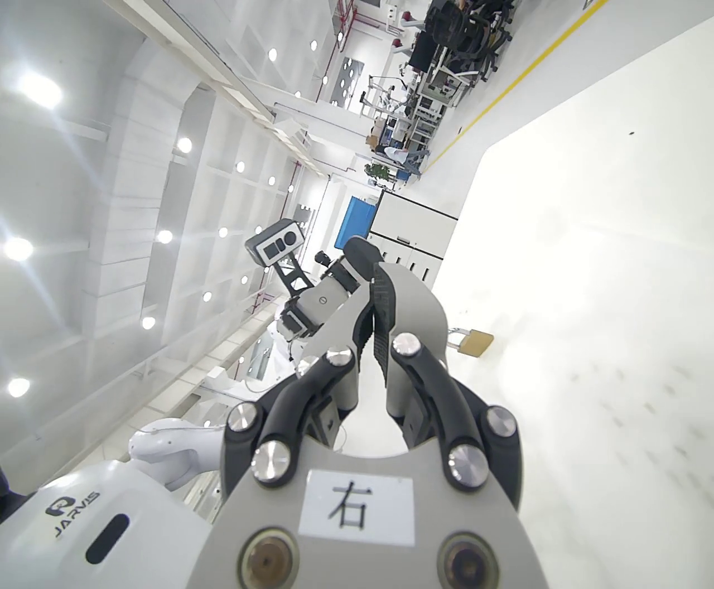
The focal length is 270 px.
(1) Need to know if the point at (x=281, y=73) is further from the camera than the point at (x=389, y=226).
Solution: yep
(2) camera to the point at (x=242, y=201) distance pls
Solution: It's roughly 5.09 m from the lens.
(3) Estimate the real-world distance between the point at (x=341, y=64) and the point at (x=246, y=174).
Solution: 3.56 m or so.
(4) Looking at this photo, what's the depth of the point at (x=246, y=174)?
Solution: It's roughly 5.01 m from the lens.
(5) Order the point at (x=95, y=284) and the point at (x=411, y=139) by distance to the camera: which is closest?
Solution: I'd say the point at (x=95, y=284).
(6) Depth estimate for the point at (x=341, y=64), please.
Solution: 5.93 m from the camera.
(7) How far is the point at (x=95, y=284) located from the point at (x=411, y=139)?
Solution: My estimate is 5.82 m.
